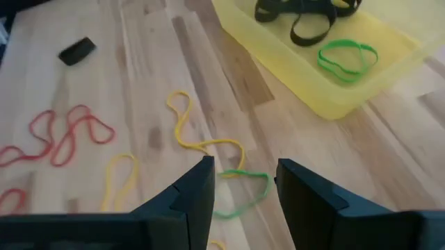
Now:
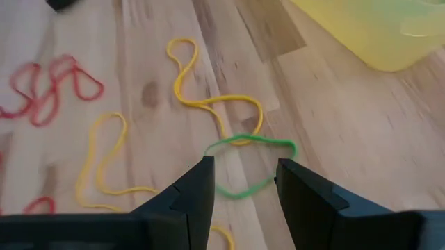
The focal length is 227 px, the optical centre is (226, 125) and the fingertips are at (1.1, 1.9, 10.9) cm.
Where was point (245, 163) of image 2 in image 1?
[232, 191]
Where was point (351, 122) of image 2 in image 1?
[307, 158]
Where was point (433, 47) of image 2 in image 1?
[360, 102]
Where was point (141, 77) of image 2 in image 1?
[146, 124]
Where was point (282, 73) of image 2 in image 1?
[257, 121]
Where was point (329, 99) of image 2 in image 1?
[292, 141]
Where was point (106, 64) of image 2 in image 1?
[116, 112]
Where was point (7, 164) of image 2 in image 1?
[31, 201]
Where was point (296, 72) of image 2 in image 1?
[267, 120]
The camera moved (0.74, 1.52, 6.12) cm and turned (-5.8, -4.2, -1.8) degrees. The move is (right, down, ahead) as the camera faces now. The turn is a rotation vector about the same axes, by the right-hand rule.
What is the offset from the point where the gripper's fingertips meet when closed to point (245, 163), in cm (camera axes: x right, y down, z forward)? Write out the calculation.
Match in image 1: (232, 191)
Lens distortion: small
With the camera's turn undone = (232, 191) rotated by (5.8, 4.2, 1.8) degrees = (247, 167)
Disparity in y = 167 - 163 = 4 px, too small to triangulate
Depth by eye: about 16.8 cm
Right of the camera = (x - centre x) * depth / focal length = (245 - 226) * 16.8 / 227 = 1.4 cm
Down from the camera = (y - centre y) * depth / focal length = (163 - 125) * 16.8 / 227 = 2.8 cm
Offset = (right, down, depth) - fingertips = (1.4, 2.8, 16.8) - (1.1, 1.9, 10.9) = (0.3, 0.9, 5.9) cm
Between the fingers? no
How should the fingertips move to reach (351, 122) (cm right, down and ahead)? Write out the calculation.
Match in image 1: (307, 158)
Lens distortion: small
With the camera's turn undone = (307, 158) rotated by (5.8, 4.2, 1.8) degrees = (325, 138)
Disparity in x = 325 - 351 = -26 px
Pixels from centre = 325 - 226 = 99 px
Depth = (focal length * move right - pixels from centre * move ahead) / disparity = (227 * 0.74 - 99 * 6.12) / (-26) = (167.98 - 605.88) / (-26) = -437.9 / (-26) = 16.8 cm
Right of the camera = (x - centre x) * depth / focal length = (351 - 226) * 16.8 / 227 = 9.3 cm
Down from the camera = (y - centre y) * depth / focal length = (122 - 125) * 16.8 / 227 = -0.2 cm
Offset = (right, down, depth) - fingertips = (9.3, -0.2, 16.8) - (1.1, 1.9, 10.9) = (8.2, -2.1, 5.9) cm
Between the fingers? no
